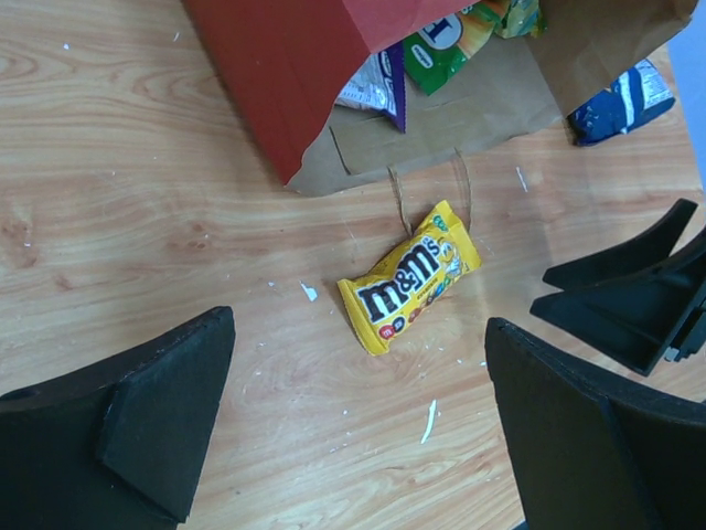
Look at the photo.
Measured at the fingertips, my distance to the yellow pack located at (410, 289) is 16.1 centimetres.
